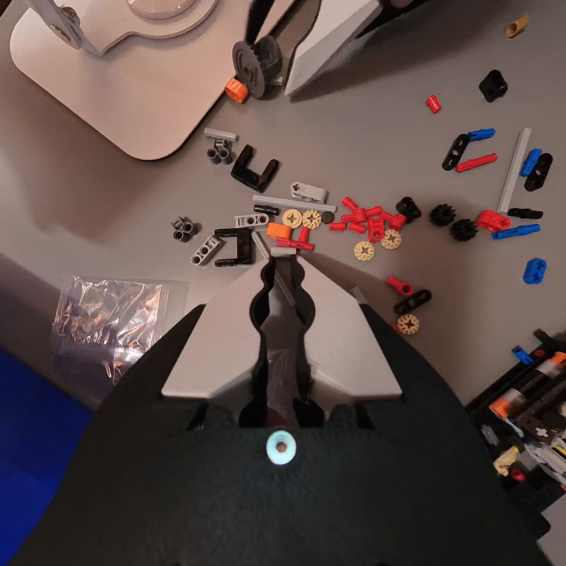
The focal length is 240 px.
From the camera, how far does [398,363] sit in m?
0.071

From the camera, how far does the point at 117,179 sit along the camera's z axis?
0.171 meters

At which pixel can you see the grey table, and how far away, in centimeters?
(337, 138), 16.1 centimeters

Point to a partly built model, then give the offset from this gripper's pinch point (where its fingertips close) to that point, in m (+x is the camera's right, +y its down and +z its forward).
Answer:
[526,413], offset (0.119, 0.079, -0.036)

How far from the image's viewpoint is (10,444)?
11.3 cm

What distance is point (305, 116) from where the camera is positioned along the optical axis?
16.3 centimetres

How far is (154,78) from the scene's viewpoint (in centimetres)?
17.1

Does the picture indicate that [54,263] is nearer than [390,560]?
No

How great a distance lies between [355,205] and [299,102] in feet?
0.276

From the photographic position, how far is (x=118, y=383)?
0.218 ft

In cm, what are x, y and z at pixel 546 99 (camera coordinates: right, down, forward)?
(16.7, -11.6, 15.1)

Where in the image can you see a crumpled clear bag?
(107, 321)

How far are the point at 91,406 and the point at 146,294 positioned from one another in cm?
8.3

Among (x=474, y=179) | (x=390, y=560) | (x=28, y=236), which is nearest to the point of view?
(x=390, y=560)

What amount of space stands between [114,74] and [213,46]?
7.5 cm

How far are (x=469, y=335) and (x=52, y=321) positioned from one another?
0.277 meters

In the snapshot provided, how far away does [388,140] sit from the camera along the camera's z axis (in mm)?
158

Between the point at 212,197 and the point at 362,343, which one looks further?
the point at 212,197

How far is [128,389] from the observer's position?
6.4cm

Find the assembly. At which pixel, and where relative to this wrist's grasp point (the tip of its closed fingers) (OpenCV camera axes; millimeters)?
[257, 70], offset (-16, -117, -4)

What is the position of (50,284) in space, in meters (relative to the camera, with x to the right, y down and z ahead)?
(-0.166, 0.001, 0.170)
